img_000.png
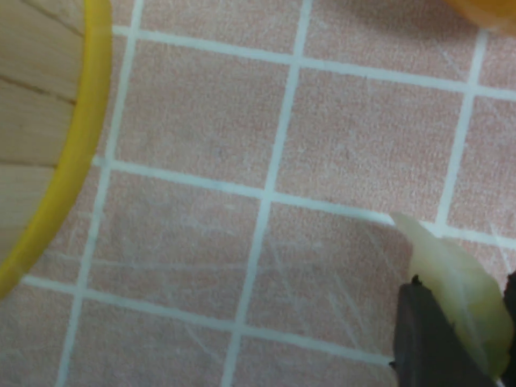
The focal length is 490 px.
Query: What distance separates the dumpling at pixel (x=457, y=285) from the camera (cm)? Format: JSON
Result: {"result_cm": 10.8}
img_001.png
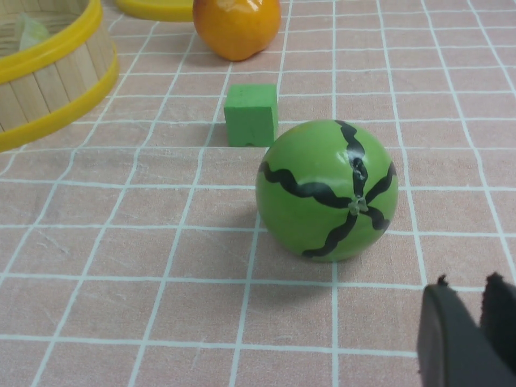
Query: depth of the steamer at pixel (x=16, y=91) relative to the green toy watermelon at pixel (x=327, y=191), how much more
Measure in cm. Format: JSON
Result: {"result_cm": 13.9}
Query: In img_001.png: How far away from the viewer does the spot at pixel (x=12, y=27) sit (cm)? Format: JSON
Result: {"result_cm": 48.5}
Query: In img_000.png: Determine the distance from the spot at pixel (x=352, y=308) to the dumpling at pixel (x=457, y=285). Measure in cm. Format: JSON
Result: {"result_cm": 3.4}
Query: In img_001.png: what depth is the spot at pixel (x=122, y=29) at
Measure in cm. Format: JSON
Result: {"result_cm": 53.6}
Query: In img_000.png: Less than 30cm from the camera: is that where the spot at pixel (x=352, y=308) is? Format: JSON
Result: {"result": true}
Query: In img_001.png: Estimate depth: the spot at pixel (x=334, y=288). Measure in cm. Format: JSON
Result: {"result_cm": 26.3}
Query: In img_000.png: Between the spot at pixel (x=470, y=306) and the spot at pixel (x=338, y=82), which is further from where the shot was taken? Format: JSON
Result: {"result": "spot at pixel (x=338, y=82)"}
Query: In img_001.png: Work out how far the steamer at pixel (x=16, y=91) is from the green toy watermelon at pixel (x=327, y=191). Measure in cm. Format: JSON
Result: {"result_cm": 26.2}
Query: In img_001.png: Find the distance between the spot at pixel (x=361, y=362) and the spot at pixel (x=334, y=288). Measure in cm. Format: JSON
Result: {"result_cm": 4.5}
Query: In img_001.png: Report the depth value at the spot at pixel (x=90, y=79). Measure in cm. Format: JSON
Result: {"result_cm": 41.2}
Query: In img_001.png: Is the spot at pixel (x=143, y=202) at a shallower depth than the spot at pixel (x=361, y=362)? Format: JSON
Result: {"result": false}
